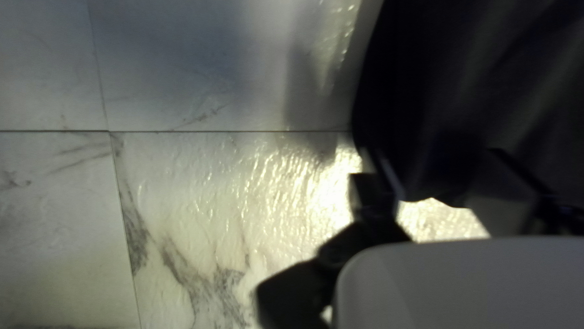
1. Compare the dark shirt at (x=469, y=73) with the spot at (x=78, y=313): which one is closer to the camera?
dark shirt at (x=469, y=73)
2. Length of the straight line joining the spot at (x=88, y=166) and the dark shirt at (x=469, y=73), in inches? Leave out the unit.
6.6
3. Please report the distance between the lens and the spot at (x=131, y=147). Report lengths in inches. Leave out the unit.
5.7
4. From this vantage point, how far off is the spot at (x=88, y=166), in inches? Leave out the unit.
5.6
